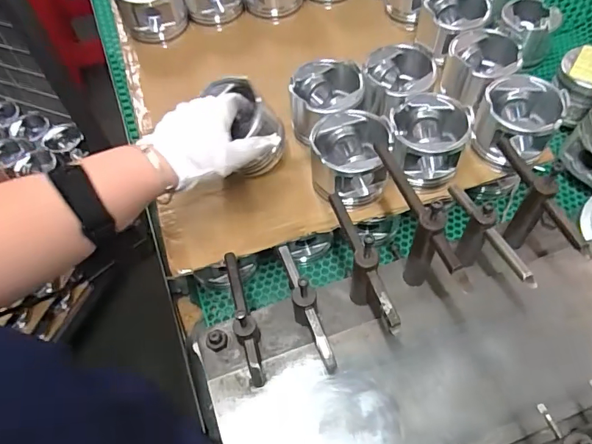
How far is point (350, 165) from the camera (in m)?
0.503
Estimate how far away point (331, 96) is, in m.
0.544
